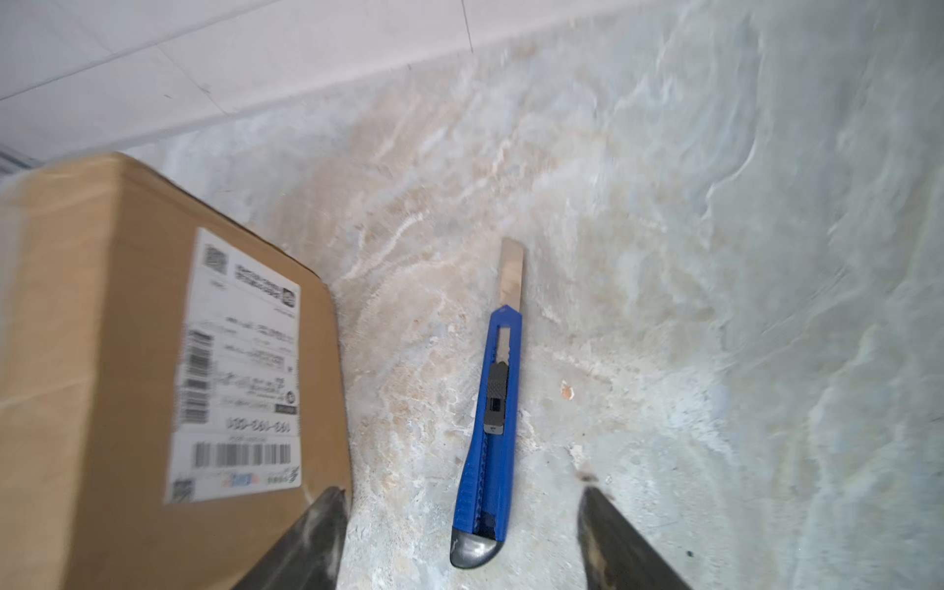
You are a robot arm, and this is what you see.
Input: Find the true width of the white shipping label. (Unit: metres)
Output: 0.071 meters
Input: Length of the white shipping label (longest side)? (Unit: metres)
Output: 0.127 meters
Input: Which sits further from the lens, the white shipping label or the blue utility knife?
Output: the blue utility knife
